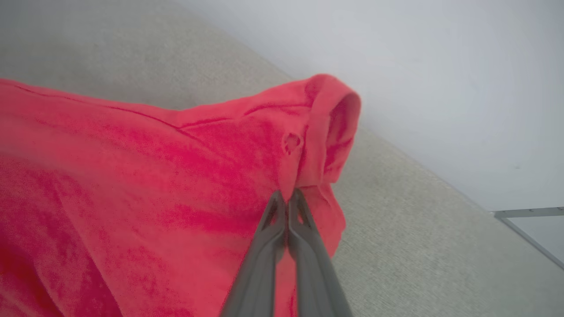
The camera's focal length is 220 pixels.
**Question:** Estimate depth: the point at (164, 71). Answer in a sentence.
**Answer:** Measured from the camera, the point at (164, 71) is 10.0 inches away.

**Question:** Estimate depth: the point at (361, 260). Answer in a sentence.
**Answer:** Measured from the camera, the point at (361, 260) is 8.4 inches away.

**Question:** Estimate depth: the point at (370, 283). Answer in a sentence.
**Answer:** Measured from the camera, the point at (370, 283) is 8.2 inches away.

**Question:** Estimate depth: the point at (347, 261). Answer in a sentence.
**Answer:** Measured from the camera, the point at (347, 261) is 8.4 inches away.

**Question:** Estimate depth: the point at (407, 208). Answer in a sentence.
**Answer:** Measured from the camera, the point at (407, 208) is 9.4 inches away.

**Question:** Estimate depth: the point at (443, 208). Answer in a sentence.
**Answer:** Measured from the camera, the point at (443, 208) is 9.6 inches away.

